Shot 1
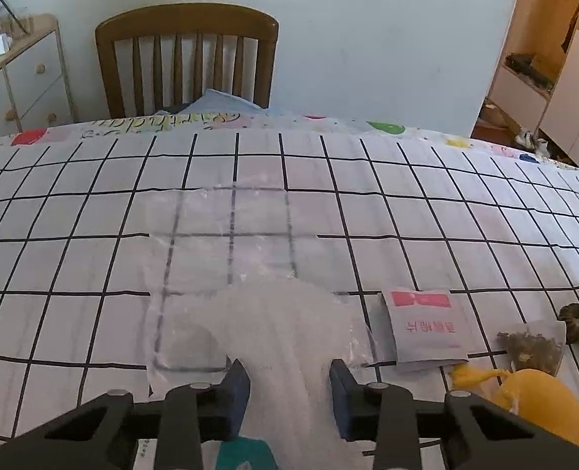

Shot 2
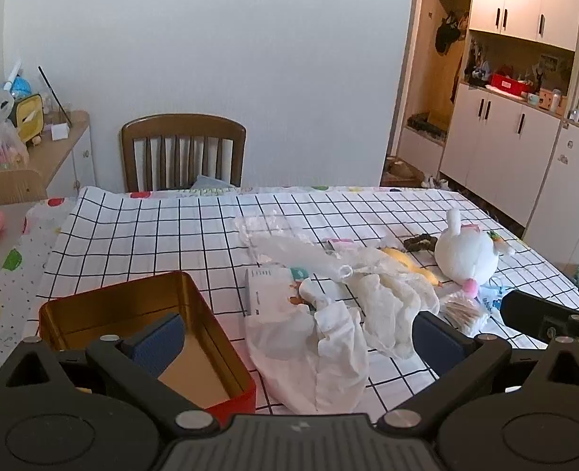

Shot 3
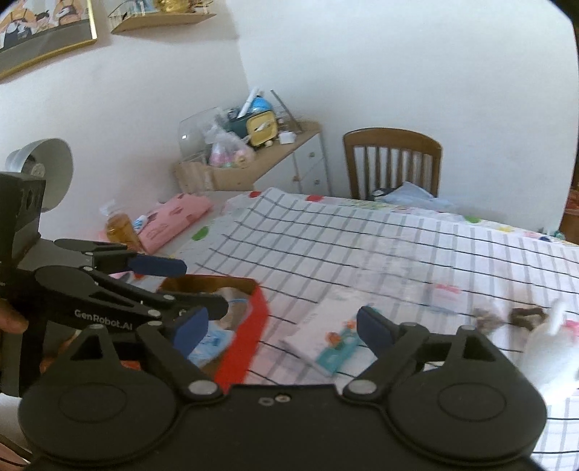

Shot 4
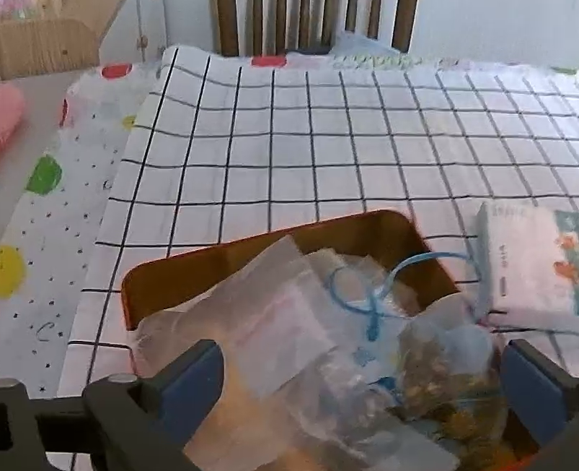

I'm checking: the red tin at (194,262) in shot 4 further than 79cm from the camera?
No.
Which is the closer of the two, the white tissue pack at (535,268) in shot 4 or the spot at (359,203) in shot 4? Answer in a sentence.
The white tissue pack at (535,268) in shot 4 is in front.
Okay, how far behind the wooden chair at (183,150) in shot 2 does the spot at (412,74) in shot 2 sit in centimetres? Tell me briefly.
Around 173.2cm, I think.
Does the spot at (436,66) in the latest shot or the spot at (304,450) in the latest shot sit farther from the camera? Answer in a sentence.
The spot at (436,66) in the latest shot, it's more distant.
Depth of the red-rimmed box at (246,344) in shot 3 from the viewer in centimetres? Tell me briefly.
Maybe 33.3cm.
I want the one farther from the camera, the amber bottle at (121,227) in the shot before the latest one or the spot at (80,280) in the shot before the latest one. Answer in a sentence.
The more distant is the amber bottle at (121,227) in the shot before the latest one.
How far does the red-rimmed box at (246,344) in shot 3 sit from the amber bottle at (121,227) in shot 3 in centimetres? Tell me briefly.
About 38.3cm, straight-line.
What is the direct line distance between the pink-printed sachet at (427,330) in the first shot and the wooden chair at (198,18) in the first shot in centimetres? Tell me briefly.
approx 83.7cm
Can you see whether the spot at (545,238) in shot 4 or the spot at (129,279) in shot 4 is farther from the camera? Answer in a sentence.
The spot at (545,238) in shot 4 is further away.
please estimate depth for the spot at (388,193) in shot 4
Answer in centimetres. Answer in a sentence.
That's 45.2cm.
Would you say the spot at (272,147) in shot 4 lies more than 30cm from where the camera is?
Yes.
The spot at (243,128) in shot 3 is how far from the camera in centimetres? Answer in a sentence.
The depth is 100.2cm.
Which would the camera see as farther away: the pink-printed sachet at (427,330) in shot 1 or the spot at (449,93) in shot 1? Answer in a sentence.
The spot at (449,93) in shot 1 is further.
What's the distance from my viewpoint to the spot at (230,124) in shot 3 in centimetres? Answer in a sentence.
The spot at (230,124) in shot 3 sits about 100.2cm away.
